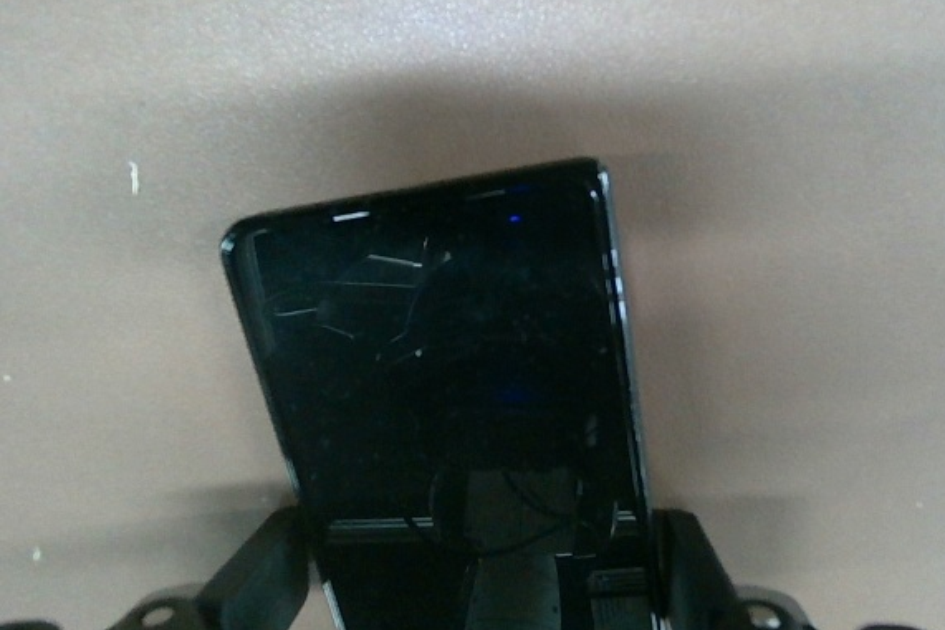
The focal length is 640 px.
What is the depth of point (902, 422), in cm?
13.5
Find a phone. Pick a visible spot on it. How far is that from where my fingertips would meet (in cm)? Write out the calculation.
Where the fingertips would meet: at (491, 529), depth ≈ 16.4 cm
Phone: at (436, 328), depth ≈ 12.0 cm
Forward = object depth − fingertip depth = 12.0 − 16.4 = -4.4 cm
Right of the fingertips ≈ -0.7 cm
Down from the fingertips ≈ -5.4 cm
Distance = √(forward² + right² + down²) = √((-4.4)² + (-0.7)² + (-5.4)²) = 7.0 cm
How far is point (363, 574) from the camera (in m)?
0.136
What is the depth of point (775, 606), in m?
0.108
